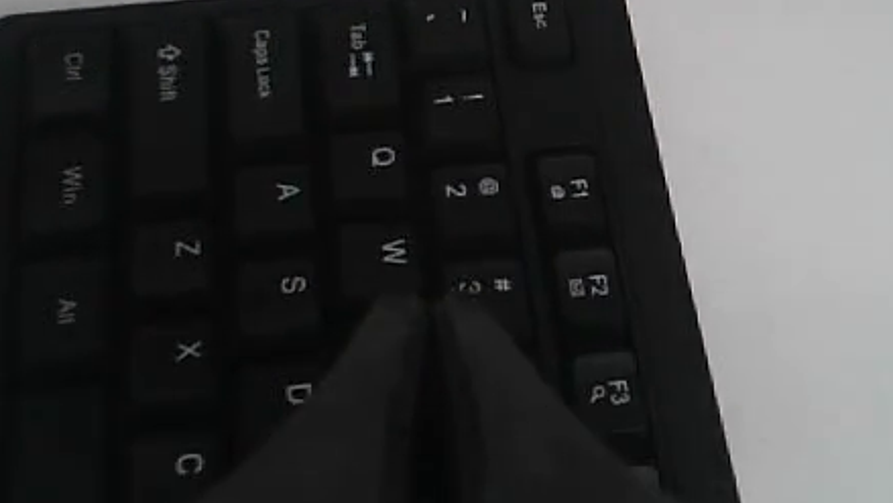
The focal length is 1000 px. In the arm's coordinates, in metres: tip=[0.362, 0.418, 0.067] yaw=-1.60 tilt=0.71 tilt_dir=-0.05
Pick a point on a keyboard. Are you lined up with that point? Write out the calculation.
Keyboard: pixel (188, 186)
Going straight down, the gripper lands at: (405, 452)
Error right in the image ~ -0.042 m
Error up in the image ~ 0.047 m
Image right, in the arm's axes = (cos(yaw), sin(yaw)) = (cos(-1.60), sin(-1.60)) = (-0.029, -1.000)
Image up, in the arm's axes = (-sin(yaw), cos(yaw)) = (1.000, -0.029)
Move = error right * image right + error up * image up = -0.042 * (-0.029, -1.000) + 0.047 * (1.000, -0.029) = (0.048, 0.041) m
New position = tip + move = (0.362, 0.418) + (0.048, 0.041) = (0.410, 0.459) m
Distance to move = sqrt(0.048**2 + 0.041**2) = 0.063 m
Lined up (within 0.02 m)? 0.063 >= 0.02, so no
